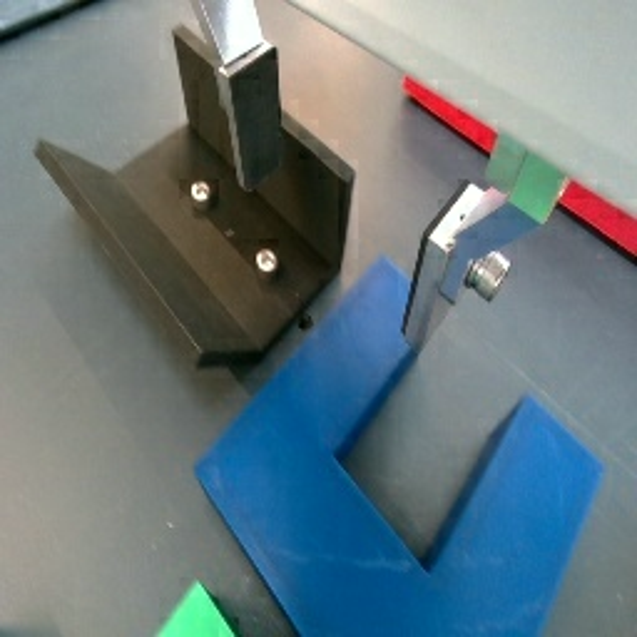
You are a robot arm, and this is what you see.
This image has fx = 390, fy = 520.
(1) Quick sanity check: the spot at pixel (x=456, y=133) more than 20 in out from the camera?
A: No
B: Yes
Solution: A
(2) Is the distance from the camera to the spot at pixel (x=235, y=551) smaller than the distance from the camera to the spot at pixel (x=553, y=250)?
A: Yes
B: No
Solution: A
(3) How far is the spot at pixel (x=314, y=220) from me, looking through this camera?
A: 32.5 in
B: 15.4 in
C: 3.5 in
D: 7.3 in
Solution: D
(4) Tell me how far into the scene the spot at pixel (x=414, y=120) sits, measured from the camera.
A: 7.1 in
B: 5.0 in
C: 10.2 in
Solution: C
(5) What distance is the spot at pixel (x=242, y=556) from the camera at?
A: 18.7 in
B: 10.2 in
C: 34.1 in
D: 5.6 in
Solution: D
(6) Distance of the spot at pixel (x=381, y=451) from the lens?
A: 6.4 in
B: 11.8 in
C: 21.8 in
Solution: A
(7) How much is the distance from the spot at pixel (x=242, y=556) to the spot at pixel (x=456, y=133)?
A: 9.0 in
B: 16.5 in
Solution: A
